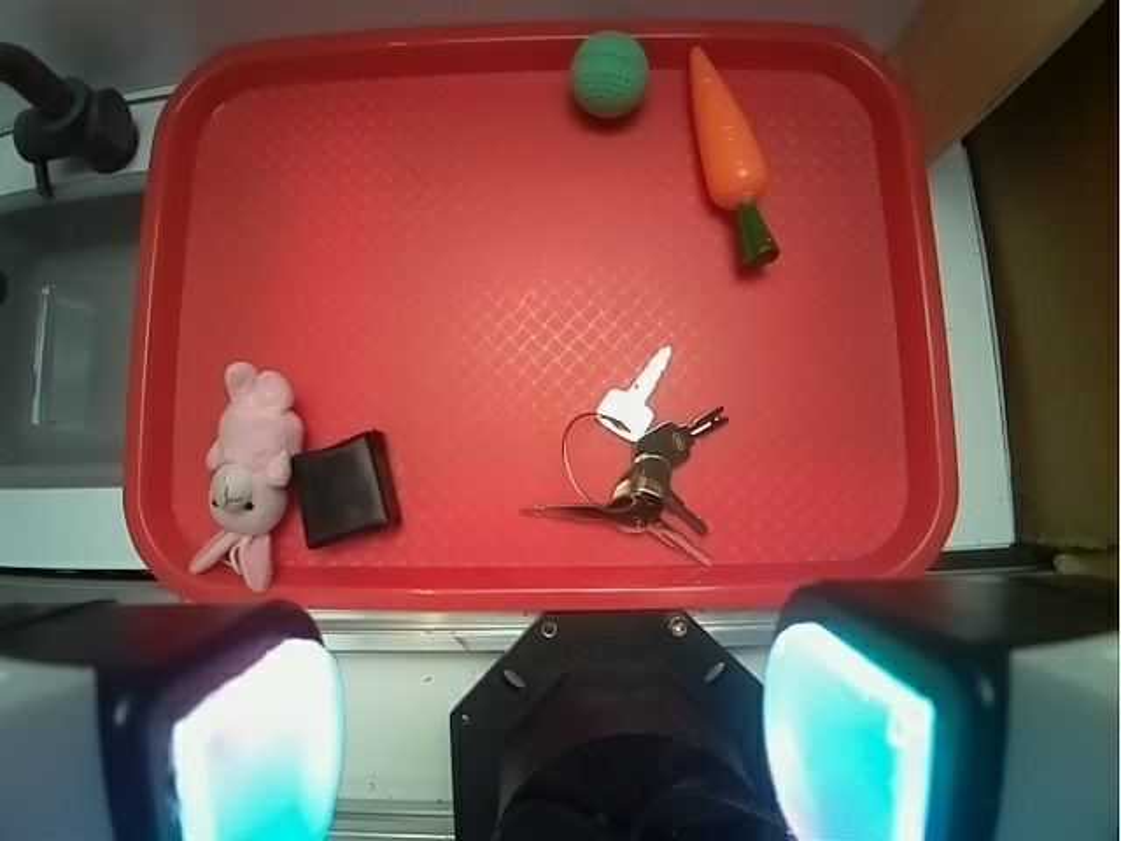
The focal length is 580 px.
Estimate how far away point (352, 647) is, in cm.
28.9
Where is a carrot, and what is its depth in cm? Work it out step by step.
Location: (729, 149)
Opposite edges: (701, 164), (759, 148)
Apparent size = √((759 - 701)² + (164 - 148)²) = 60 px
Actual size ≈ 2.9 cm
Distance = focal length × actual size / apparent size = 580 × 2.9 / 60 = 28.0 cm
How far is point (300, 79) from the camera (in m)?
0.318
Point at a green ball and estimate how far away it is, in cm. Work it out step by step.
Location: (610, 76)
Opposite edges: (570, 76), (648, 76)
Apparent size = 648 - 570 = 78 px
Actual size ≈ 4.1 cm
Distance = focal length × actual size / apparent size = 580 × 4.1 / 78 = 30.5 cm
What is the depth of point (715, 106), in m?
0.294
